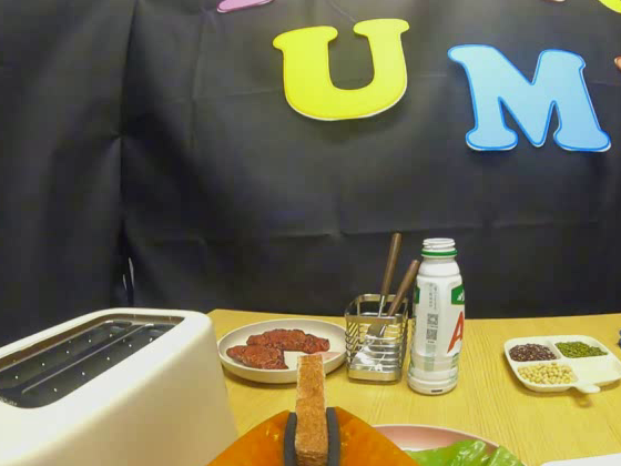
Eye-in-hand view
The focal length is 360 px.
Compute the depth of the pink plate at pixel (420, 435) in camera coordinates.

Somewhere near 0.266 m.

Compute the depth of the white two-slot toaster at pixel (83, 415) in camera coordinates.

Somewhere near 0.105 m.

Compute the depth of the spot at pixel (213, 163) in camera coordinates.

Somewhere near 0.793 m.

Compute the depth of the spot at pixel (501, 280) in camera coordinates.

Somewhere near 0.662 m.

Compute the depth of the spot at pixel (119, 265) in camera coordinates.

Somewhere near 0.835 m.

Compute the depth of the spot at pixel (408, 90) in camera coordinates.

Somewhere near 0.687 m.

